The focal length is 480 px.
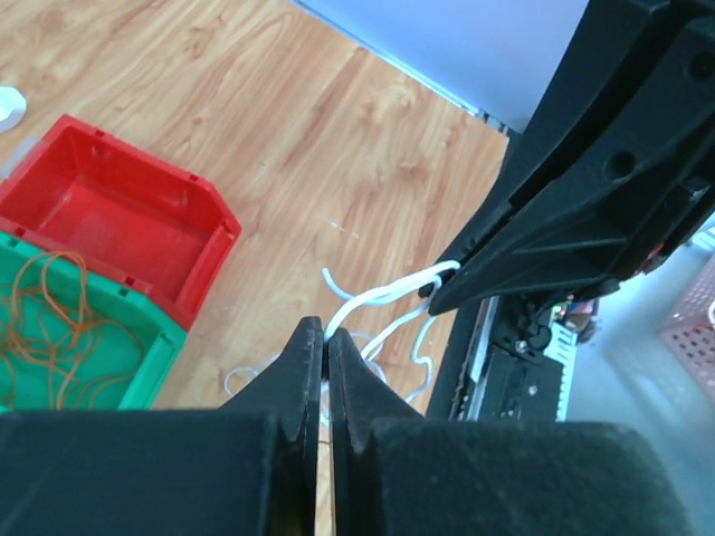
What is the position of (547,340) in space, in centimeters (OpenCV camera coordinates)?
(23.2, 8.8, 60.2)

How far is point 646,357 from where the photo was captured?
66.2 centimetres

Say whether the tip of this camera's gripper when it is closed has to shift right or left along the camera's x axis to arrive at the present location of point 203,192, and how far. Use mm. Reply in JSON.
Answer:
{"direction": "left", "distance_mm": 129}

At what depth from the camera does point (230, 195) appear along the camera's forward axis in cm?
52.0

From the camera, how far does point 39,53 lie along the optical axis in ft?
1.63

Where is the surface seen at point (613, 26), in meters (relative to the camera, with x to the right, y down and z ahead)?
(0.081, -0.076, 0.157)

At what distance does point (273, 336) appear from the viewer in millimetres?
477

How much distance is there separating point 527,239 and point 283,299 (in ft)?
1.15

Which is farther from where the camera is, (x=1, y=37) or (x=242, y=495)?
(x=1, y=37)

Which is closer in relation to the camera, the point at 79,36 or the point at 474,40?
the point at 79,36

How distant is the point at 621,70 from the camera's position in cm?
15.9

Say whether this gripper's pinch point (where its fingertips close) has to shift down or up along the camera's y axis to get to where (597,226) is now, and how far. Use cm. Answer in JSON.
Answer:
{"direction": "up", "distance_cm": 3.6}

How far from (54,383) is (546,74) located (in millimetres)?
744

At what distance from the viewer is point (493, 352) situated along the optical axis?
0.57 m

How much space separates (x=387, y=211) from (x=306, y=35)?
0.28m

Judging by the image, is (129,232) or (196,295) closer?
(196,295)

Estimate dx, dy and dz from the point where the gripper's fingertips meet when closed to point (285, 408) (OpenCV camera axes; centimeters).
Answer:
(-0.2, 0.4, -6.8)

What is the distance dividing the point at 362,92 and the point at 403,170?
0.13 m

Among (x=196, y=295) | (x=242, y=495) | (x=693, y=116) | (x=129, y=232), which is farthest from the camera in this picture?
(x=129, y=232)

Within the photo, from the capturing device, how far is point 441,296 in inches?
7.24

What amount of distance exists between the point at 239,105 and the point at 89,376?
0.35m

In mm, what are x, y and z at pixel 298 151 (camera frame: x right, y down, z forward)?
(-71, -140, 578)

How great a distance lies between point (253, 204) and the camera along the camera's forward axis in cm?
52.5

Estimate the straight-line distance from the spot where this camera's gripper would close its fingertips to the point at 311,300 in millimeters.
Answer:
362

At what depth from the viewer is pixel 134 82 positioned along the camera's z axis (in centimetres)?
52.9

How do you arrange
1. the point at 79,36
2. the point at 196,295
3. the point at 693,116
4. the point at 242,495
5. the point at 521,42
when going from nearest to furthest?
1. the point at 242,495
2. the point at 693,116
3. the point at 196,295
4. the point at 79,36
5. the point at 521,42

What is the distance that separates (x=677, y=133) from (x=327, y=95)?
53.5 cm
